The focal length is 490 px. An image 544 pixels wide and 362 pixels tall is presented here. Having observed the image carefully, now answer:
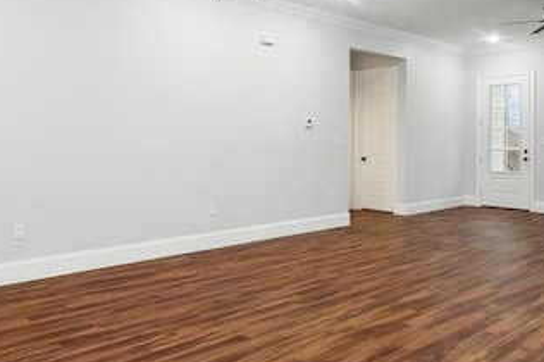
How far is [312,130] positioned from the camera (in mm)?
6478

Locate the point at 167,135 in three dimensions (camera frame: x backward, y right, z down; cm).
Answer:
(-512, -106, -48)

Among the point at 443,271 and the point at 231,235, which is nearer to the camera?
the point at 443,271

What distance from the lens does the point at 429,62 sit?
825cm

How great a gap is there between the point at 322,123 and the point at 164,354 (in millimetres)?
4308

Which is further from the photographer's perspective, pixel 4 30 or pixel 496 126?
pixel 496 126

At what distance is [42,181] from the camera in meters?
4.38

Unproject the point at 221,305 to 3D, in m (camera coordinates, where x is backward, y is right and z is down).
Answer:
(-3.67, -0.36, 0.89)

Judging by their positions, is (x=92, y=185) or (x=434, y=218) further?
(x=434, y=218)

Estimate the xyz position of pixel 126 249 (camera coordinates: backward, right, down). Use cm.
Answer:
(-490, -139, 64)

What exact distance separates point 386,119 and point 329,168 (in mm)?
1941

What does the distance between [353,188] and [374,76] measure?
1.99 metres

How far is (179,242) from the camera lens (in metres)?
5.27

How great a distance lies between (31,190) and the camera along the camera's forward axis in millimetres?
4327

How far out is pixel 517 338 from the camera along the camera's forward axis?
9.89 feet

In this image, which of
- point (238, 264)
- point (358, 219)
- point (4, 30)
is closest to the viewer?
point (4, 30)

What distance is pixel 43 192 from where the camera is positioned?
439 centimetres

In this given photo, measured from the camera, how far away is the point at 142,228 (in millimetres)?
5010

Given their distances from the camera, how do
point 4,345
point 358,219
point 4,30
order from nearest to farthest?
1. point 4,345
2. point 4,30
3. point 358,219

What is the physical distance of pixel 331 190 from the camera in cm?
678

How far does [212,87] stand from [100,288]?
242 cm

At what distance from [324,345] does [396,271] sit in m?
1.83

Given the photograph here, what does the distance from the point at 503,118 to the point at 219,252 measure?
19.7 feet
